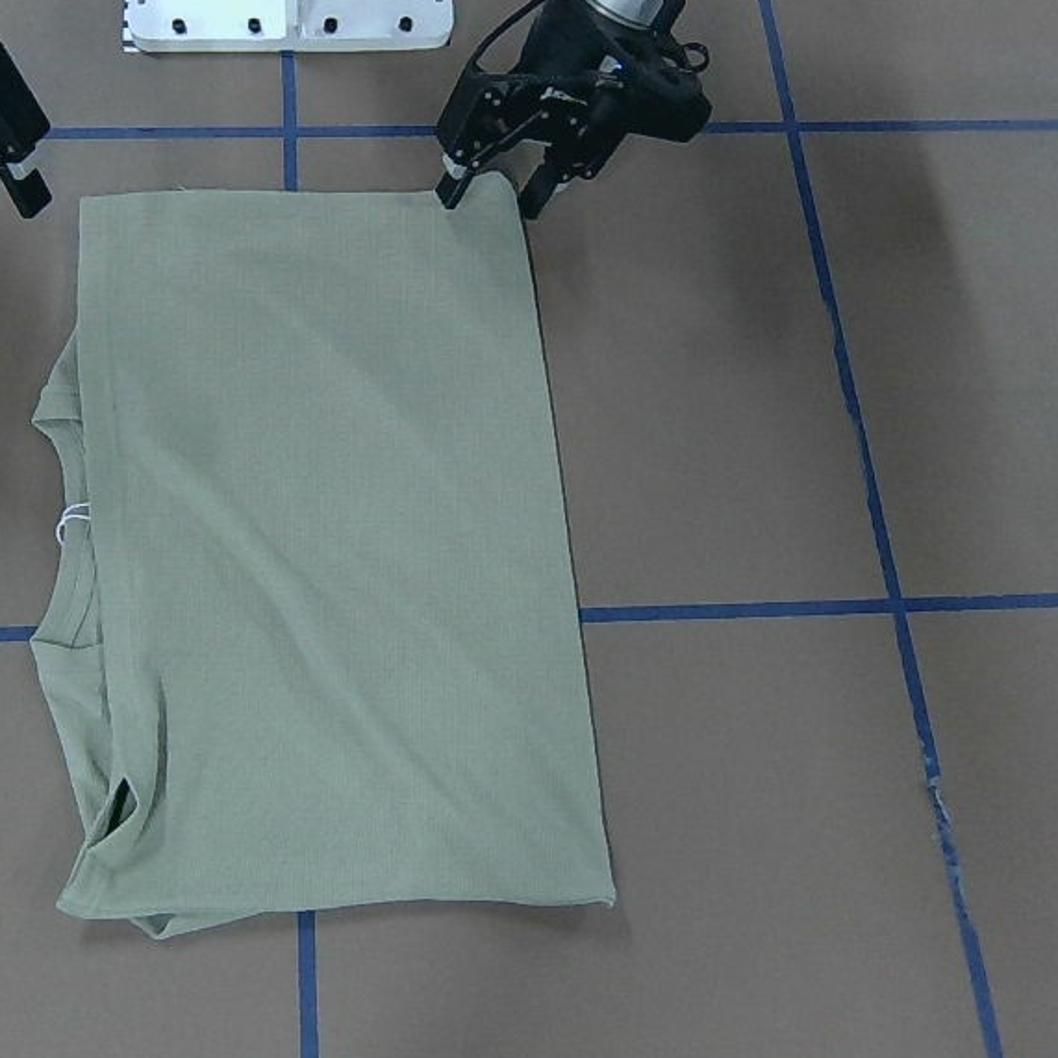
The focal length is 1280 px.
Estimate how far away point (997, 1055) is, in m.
0.74
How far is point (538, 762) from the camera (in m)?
0.78
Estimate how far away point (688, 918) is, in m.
0.77
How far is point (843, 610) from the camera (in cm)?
85.1
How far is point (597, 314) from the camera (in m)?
0.94
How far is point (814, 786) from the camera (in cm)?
80.8
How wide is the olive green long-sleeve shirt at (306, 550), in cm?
35.0
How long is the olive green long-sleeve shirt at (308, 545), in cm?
51.3
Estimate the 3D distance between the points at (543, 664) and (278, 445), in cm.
23.2
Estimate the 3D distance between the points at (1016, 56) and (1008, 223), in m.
0.17
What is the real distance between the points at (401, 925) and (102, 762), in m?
0.20
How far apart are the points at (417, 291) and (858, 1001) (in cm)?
53.5
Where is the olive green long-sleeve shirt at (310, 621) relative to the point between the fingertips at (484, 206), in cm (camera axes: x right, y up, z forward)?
-12.1, -29.0, -14.0
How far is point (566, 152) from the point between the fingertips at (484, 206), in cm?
7.5
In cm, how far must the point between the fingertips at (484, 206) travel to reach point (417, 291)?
8.8
